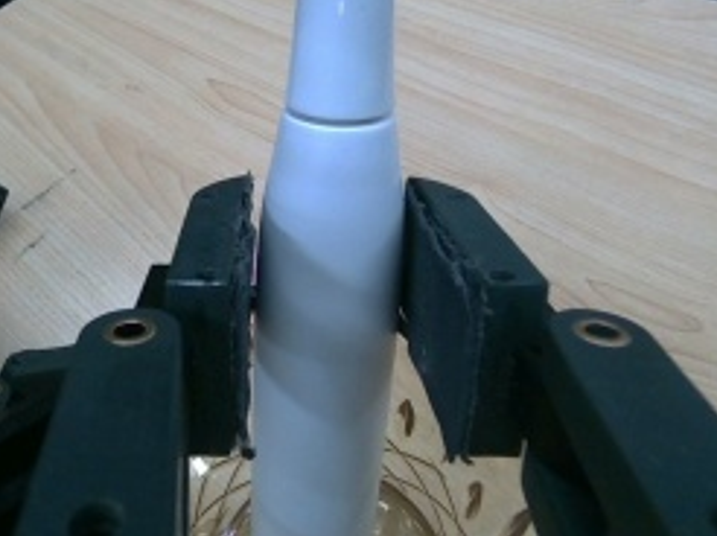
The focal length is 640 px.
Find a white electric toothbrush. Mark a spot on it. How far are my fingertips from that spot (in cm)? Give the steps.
Where the fingertips would meet: at (323, 225), depth ≈ 11.2 cm
White electric toothbrush: at (330, 214), depth ≈ 8.5 cm
Ahead = object depth − fingertip depth = 8.5 − 11.2 = -2.7 cm
Right of the fingertips ≈ -0.1 cm
Down from the fingertips ≈ -0.3 cm
Total distance = √(ahead² + right² + down²) = √((-2.7)² + (-0.1)² + (-0.3)²) = 2.7 cm
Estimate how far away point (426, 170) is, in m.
0.266
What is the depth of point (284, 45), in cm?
33.0
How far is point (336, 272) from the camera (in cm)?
8.7
